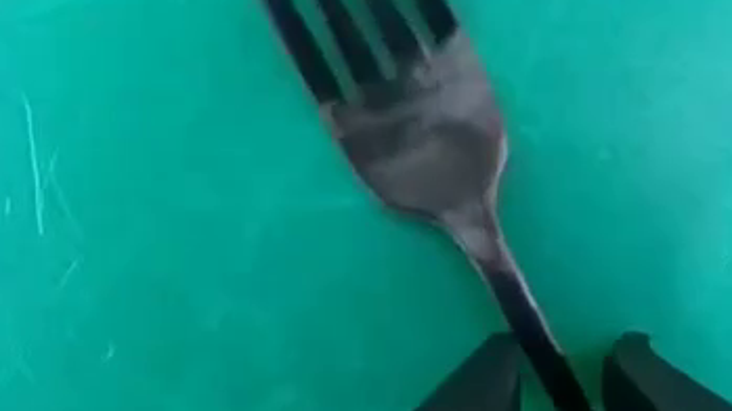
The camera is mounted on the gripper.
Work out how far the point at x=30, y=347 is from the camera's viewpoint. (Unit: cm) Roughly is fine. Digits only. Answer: 10
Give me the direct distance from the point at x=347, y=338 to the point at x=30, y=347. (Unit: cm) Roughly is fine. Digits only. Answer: 4
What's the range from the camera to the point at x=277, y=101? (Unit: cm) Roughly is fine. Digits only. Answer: 10
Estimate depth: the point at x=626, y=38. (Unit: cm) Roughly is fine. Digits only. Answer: 9
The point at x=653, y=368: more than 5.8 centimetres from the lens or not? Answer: Yes.
